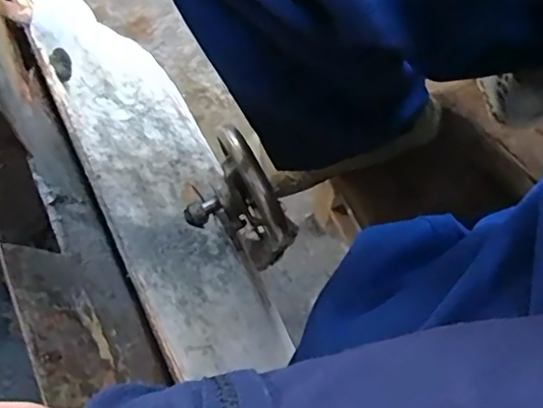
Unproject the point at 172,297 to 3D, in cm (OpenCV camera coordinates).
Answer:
(-6.5, 6.1, 36.2)

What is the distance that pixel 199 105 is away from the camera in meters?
1.188

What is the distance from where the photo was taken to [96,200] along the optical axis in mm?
354

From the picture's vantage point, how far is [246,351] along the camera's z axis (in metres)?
0.419

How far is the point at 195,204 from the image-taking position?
46.9 centimetres

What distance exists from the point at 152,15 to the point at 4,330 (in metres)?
0.995

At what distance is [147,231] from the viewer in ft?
1.225

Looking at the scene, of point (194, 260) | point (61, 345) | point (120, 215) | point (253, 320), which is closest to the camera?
point (61, 345)

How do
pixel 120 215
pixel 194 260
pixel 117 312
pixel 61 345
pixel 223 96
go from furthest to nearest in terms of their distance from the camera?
pixel 223 96, pixel 194 260, pixel 120 215, pixel 117 312, pixel 61 345

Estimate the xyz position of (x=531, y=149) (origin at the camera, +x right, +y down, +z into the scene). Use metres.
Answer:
(0.321, -0.067, 0.680)

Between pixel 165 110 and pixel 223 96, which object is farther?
pixel 223 96

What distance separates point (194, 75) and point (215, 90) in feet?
0.198

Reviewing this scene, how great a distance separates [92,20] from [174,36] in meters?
0.813

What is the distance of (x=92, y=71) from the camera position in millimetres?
433

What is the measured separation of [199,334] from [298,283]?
75.2 cm

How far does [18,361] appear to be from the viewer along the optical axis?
1.298ft

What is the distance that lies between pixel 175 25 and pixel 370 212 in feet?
2.528

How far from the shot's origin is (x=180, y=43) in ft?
4.074

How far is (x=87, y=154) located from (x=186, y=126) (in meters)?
0.158

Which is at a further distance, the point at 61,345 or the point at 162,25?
the point at 162,25

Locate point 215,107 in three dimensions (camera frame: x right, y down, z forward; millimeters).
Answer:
(-121, -210, 1190)

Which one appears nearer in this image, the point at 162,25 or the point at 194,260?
the point at 194,260

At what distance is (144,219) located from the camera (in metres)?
0.379
